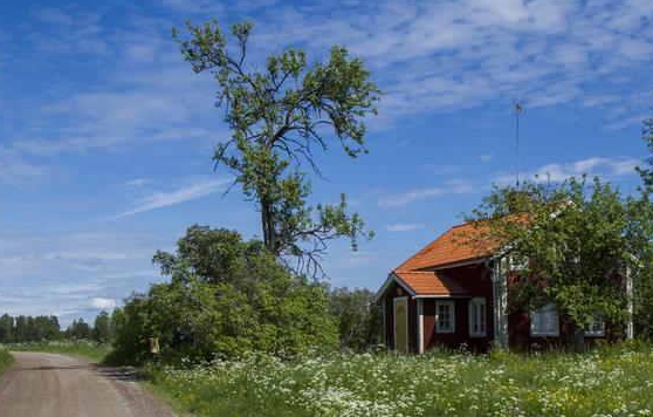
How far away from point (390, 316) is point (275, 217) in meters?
7.31

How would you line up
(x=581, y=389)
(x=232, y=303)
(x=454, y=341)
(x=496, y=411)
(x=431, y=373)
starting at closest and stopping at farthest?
(x=496, y=411), (x=581, y=389), (x=431, y=373), (x=232, y=303), (x=454, y=341)

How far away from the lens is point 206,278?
32.6 meters

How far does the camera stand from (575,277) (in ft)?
85.1

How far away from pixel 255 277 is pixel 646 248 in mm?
15237

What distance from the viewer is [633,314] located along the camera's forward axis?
89.5ft

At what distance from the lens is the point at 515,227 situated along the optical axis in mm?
26487

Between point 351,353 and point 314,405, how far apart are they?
13.2 metres

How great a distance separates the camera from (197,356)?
2656cm

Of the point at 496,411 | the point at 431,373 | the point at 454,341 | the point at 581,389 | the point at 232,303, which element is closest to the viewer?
the point at 496,411

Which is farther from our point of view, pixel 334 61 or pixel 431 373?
pixel 334 61

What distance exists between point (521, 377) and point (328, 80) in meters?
22.7

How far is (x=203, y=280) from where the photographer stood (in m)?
29.7

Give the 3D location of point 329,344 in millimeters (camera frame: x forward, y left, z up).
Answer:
(27640, -139, -5331)

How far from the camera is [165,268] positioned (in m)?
39.0

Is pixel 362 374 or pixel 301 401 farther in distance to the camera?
pixel 362 374

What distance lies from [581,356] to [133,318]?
22.7m

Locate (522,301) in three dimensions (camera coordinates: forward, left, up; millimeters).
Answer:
(27184, -7756, -3684)

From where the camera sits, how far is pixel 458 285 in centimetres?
3185

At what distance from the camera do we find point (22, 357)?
45.3 metres

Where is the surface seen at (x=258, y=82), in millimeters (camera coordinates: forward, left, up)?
(34861, 3103, 5887)

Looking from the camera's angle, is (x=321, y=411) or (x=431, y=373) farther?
(x=431, y=373)

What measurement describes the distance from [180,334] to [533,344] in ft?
48.1
